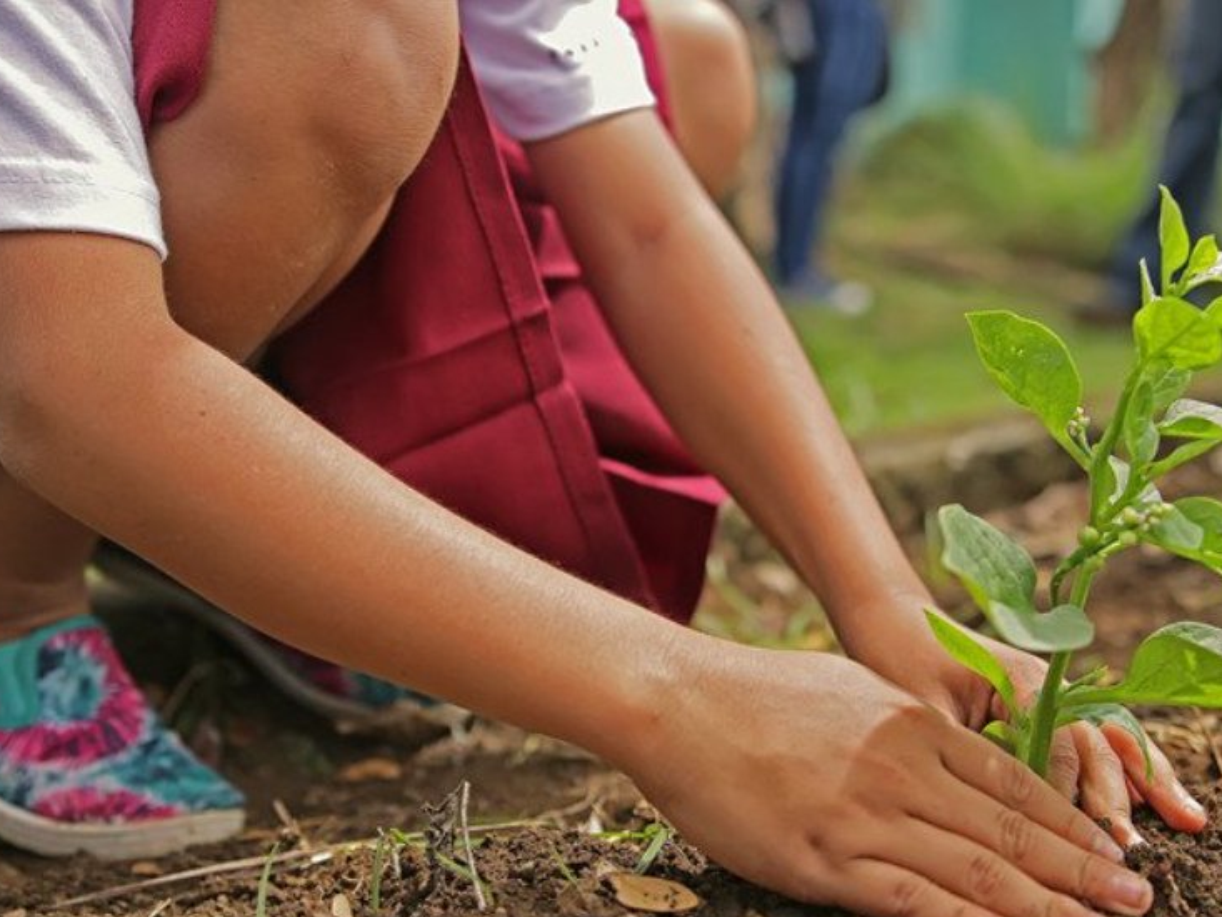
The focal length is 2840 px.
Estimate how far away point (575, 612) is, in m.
0.94
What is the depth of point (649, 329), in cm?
118.1
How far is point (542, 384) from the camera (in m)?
1.16
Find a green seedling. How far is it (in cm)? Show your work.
Pixel: (1141, 519)
Endpoints: (1141, 741), (1161, 189)
Size in pixels = √((1161 − 1141)² + (741 − 189)²) = 552 px
Actual size ≈ 18.1 cm
Depth = focal length × actual size ÷ size in pixels = 2840 × 18.1 ÷ 552 = 93.1 cm
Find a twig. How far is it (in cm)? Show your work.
Pixel: (262, 861)
Endpoints: (49, 906), (549, 822)
Size in pixels = √((549 − 49)² + (906 − 822)²) = 507 px
Actual size ≈ 19.0 cm
Depth = focal length × actual size ÷ size in pixels = 2840 × 19.0 ÷ 507 = 106.4 cm
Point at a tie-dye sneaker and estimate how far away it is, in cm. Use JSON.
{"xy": [30, 729], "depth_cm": 118.2}
